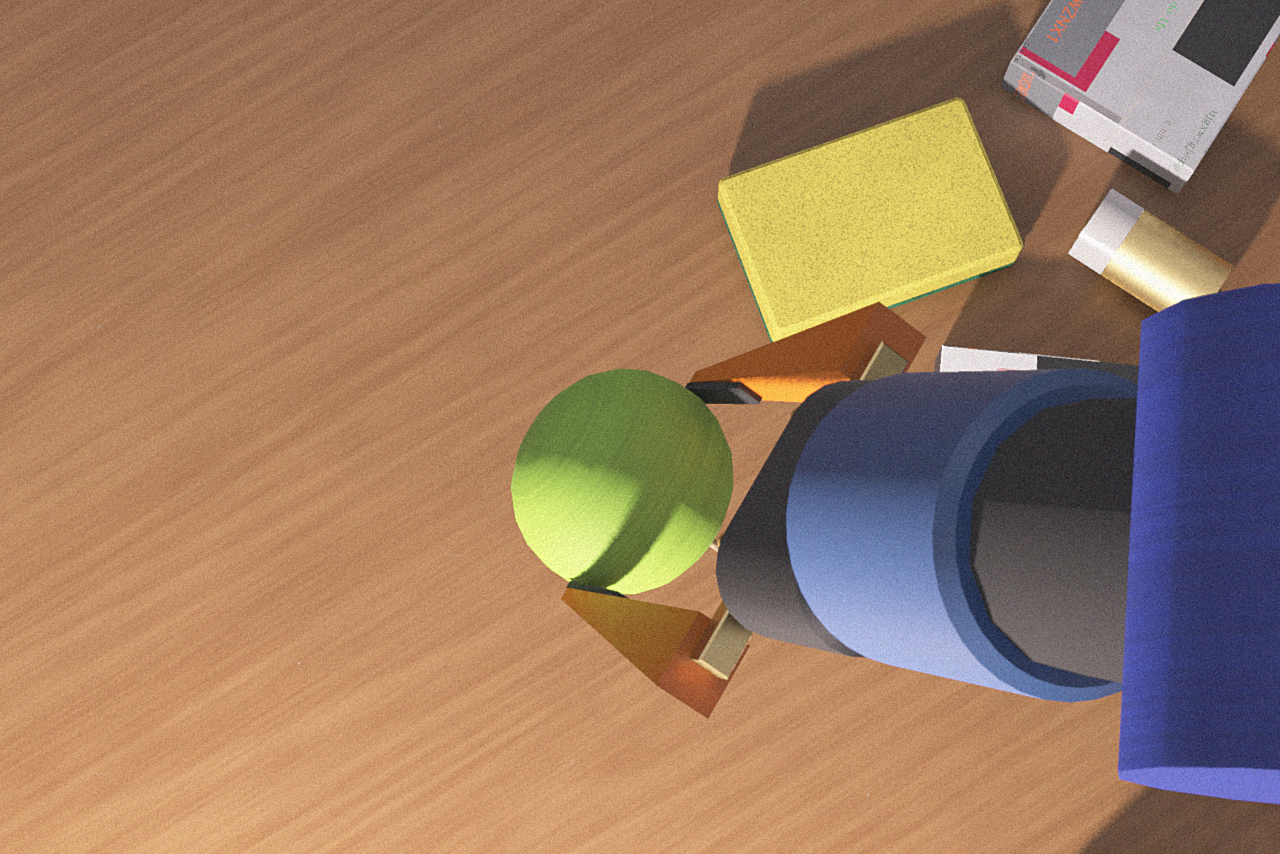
1. Give me the depth of the battery located at (1147, 255). Measure in centimeters. Round it.
94 cm.
2. Need depth of the spot at (799, 198) from the camera. Measure in centimeters. Round it.
95 cm.
3. The sponge located at (869, 219): less than 200 cm from camera?
Yes.
4. From where the camera is, is the spot at (426, 276) the more distant one compared to the spot at (1031, 684)?
Yes.
5. Please tell me the depth of the spot at (578, 684) as seen from the camera. Measure in centimeters. Round it.
94 cm.
